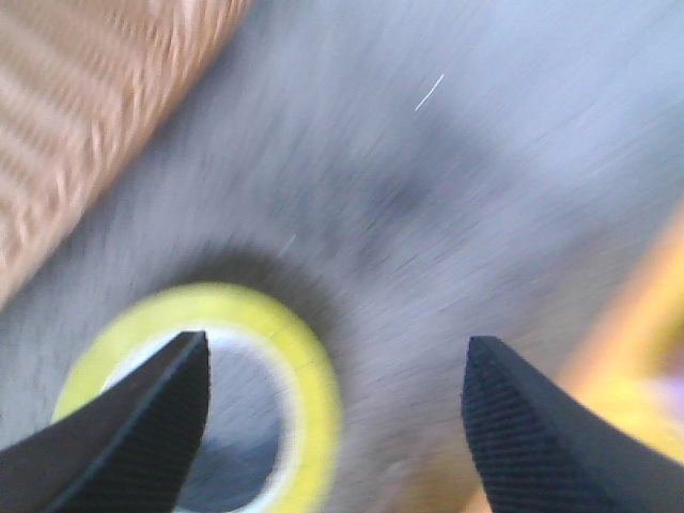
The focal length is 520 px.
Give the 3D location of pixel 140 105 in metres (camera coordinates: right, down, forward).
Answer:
(-0.093, -0.066, 0.250)

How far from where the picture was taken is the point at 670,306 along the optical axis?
0.756ft

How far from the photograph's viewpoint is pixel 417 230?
10.66 inches

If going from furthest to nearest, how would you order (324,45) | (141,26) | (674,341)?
(324,45), (141,26), (674,341)

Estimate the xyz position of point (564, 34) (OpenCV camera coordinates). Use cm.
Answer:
(12.6, -11.6, 29.5)

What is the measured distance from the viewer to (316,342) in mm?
256

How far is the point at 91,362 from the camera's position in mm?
244

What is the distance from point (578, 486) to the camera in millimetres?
62

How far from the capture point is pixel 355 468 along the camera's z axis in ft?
0.790

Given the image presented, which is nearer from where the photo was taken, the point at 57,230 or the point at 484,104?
the point at 57,230

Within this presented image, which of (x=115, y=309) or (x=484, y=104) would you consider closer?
(x=115, y=309)

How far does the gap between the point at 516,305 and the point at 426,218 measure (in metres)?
0.061

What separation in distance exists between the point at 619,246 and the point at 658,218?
2.6 cm

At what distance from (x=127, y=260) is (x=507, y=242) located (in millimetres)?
189

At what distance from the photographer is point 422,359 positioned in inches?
9.96

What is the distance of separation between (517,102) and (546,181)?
0.047m

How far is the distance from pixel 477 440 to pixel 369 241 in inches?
6.35

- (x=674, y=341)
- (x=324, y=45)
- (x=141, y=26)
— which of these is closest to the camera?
(x=674, y=341)

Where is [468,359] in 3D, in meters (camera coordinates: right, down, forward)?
(0.028, 0.025, 0.115)

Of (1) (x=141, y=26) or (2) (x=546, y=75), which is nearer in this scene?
(1) (x=141, y=26)

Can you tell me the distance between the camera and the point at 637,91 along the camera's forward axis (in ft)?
0.948

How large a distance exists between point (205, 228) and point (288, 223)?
41mm

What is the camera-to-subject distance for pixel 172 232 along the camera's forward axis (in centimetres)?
26.3
